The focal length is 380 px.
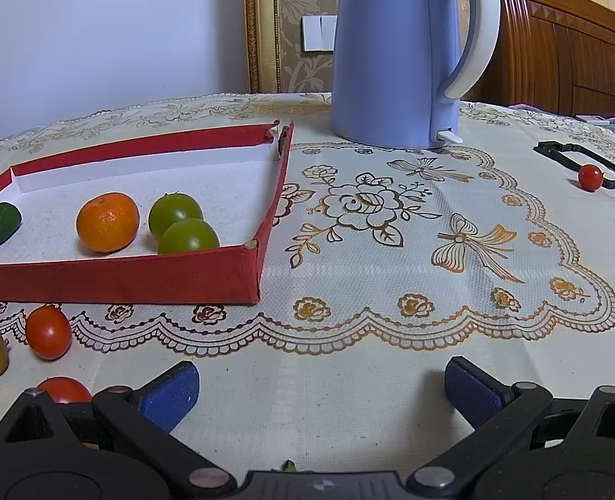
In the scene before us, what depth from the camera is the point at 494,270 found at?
0.207m

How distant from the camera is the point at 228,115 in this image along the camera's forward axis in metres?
0.502

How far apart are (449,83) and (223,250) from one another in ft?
0.919

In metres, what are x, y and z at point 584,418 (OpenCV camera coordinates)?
(0.061, 0.036, 0.062)

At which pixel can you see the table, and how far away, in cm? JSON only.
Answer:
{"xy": [378, 301], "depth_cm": 19.0}

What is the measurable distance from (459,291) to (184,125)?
0.429 meters

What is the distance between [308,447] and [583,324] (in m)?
0.157

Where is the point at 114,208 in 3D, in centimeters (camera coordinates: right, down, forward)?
(-12.4, -2.8, 22.4)

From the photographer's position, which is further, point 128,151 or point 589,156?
point 589,156

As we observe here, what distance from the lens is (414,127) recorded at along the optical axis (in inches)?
14.34

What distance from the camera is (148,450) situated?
0.062 meters

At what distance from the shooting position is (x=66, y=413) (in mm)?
76

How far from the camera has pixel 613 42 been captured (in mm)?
807

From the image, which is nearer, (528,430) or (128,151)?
(528,430)

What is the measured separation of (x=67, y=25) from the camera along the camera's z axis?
2.401ft

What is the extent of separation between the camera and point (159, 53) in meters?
0.831

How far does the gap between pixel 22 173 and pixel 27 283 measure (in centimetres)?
23.4

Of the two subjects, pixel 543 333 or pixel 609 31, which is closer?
pixel 543 333
